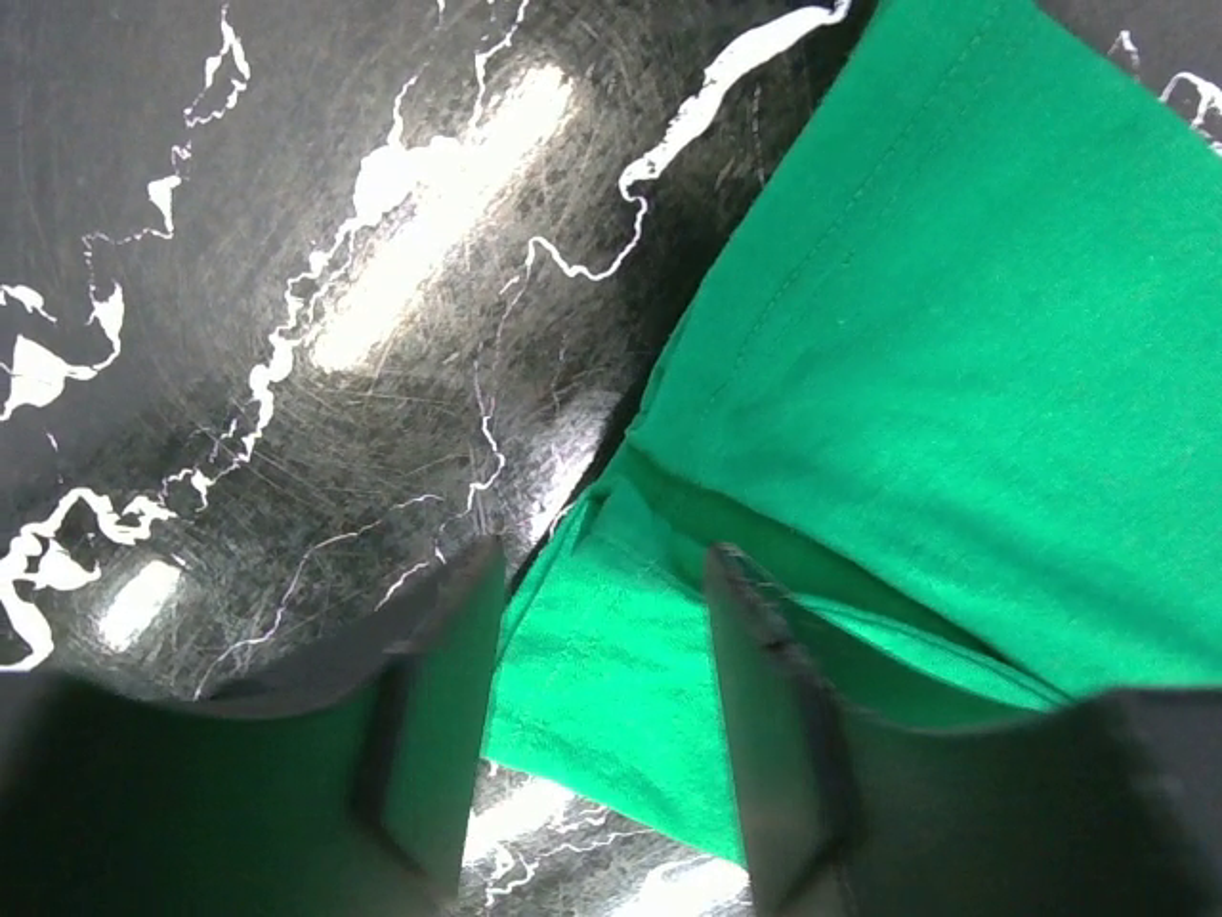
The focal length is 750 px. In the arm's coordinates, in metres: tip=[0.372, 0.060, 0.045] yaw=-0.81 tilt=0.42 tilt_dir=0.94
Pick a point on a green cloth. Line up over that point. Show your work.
Green cloth: pixel (936, 386)
Where the gripper would land: (615, 495)
Gap right in the picture ≈ 0.067 m
Gap up in the picture ≈ 0.030 m
Picture right, in the arm's axes = (cos(yaw), sin(yaw)) = (cos(-0.81), sin(-0.81)) = (0.689, -0.724)
Picture up, in the arm's axes = (-sin(yaw), cos(yaw)) = (0.724, 0.689)
Move = gap right × picture right + gap up × picture up = 0.067 × (0.689, -0.724) + 0.030 × (0.724, 0.689) = (0.068, -0.028) m
New position = tip + move = (0.372, 0.060) + (0.068, -0.028) = (0.440, 0.032) m
Length of the move = √(0.068² + (-0.028)²) = 0.074 m
Lined up before the move (within 0.02 m)? 0.074 ≥ 0.02, so no
